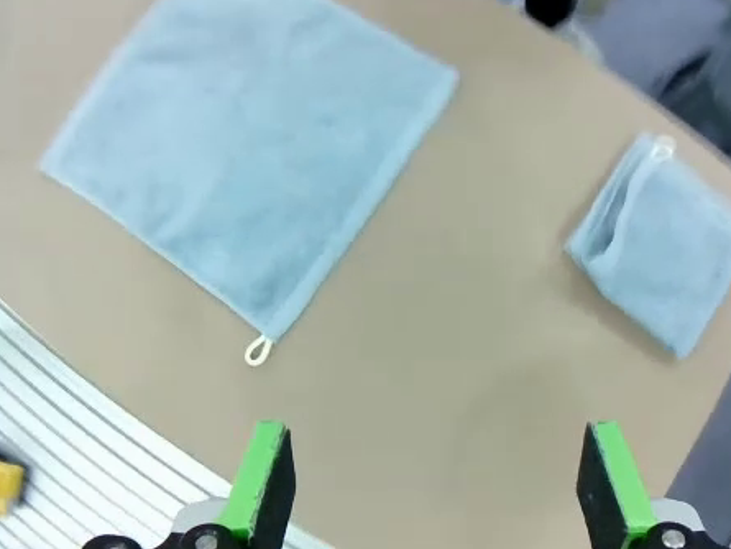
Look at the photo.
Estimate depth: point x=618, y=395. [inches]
Close to 22.8 inches.
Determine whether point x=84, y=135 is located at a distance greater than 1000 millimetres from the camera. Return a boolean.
False
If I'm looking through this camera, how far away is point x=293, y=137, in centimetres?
60.7 centimetres, roughly.
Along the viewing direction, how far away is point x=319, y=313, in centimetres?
I'd estimate 58.8 centimetres.
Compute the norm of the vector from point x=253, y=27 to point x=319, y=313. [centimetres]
Roughly 32.7 centimetres in a straight line.
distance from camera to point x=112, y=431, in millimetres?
Somewhere near 708 millimetres.
